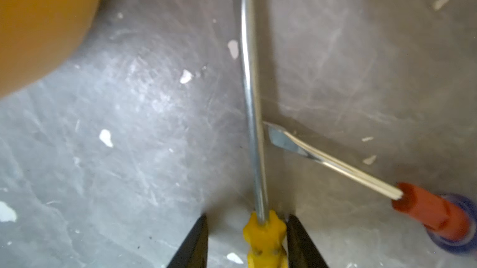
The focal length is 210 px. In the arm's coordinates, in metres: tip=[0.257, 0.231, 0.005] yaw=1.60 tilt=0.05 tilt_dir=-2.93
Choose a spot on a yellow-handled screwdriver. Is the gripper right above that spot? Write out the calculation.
Yellow-handled screwdriver: at (265, 250)
Spot straight below the gripper: (240, 226)
Offset right in the image ≈ 0.010 m
Offset up in the image ≈ 0.002 m
Image right, in the arm's axes = (cos(yaw), sin(yaw)) = (cos(1.60), sin(1.60)) = (-0.029, 1.000)
Image up, in the arm's axes = (-sin(yaw), cos(yaw)) = (-1.000, -0.029)
Move = offset right × image right + offset up × image up = 0.010 × (-0.029, 1.000) + 0.002 × (-1.000, -0.029) = (-0.002, 0.010) m
Target = tip + move = (0.257, 0.231) + (-0.002, 0.010) = (0.255, 0.241) m
Length of the move = √((-0.002)² + 0.010²) = 0.010 m
Lined up (within 0.02 m)? 0.010 < 0.02, so yes
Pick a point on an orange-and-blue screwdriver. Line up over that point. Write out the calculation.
Orange-and-blue screwdriver: at (431, 210)
Spot straight below the gripper: (240, 226)
Offset right in the image ≈ 0.067 m
Offset up in the image ≈ 0.024 m
Image right, in the arm's axes = (cos(yaw), sin(yaw)) = (cos(1.60), sin(1.60)) = (-0.029, 1.000)
Image up, in the arm's axes = (-sin(yaw), cos(yaw)) = (-1.000, -0.029)
Move = offset right × image right + offset up × image up = 0.067 × (-0.029, 1.000) + 0.024 × (-1.000, -0.029) = (-0.026, 0.066) m
Target = tip + move = (0.257, 0.231) + (-0.026, 0.066) = (0.231, 0.297) m
Length of the move = √((-0.026)² + 0.066²) = 0.071 m
Already lined up (within 0.02 m)? 0.071 ≥ 0.02, so no
